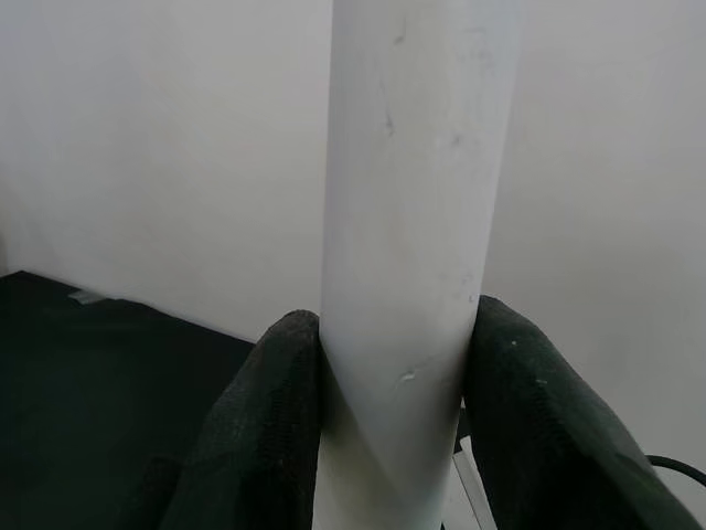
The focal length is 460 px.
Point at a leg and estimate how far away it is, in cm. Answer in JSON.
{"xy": [409, 199], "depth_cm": 6.8}
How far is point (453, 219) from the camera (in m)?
0.07
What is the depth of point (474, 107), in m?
0.07
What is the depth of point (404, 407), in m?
0.08
